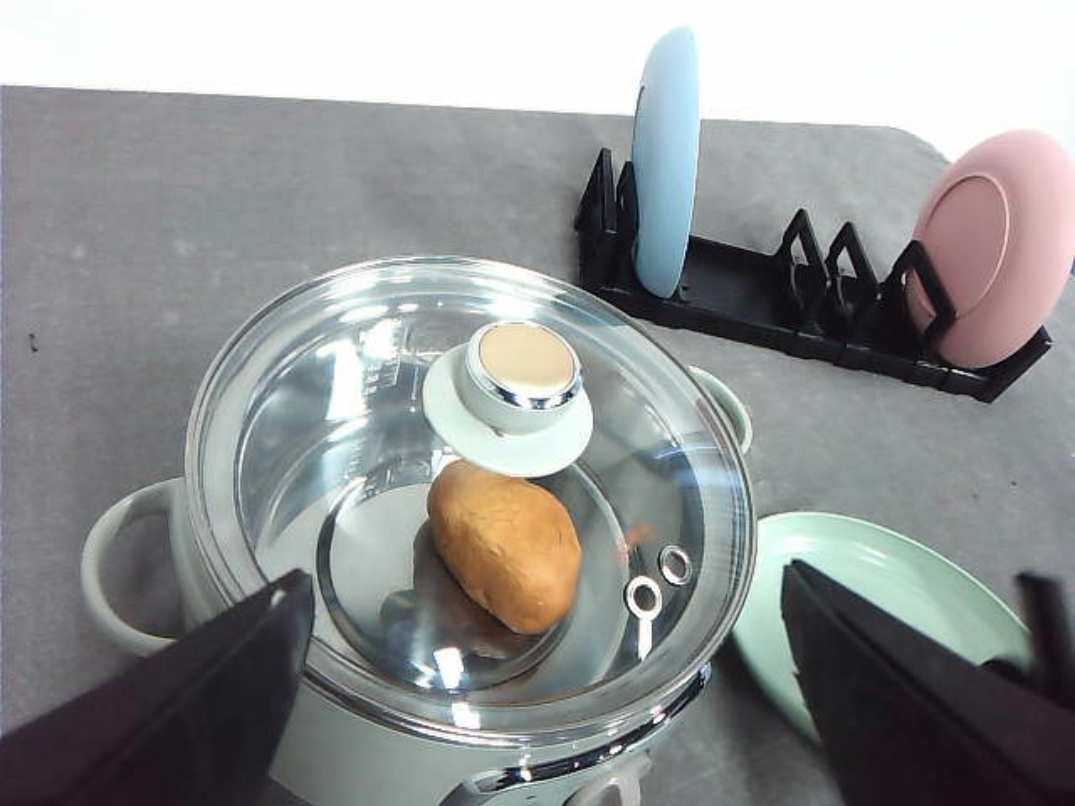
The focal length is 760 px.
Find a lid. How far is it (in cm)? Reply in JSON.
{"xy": [314, 452], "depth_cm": 38.2}
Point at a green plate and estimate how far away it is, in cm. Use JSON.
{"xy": [891, 570], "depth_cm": 54.1}
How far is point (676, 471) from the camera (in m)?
0.390
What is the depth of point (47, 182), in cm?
55.8
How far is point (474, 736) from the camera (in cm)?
25.2
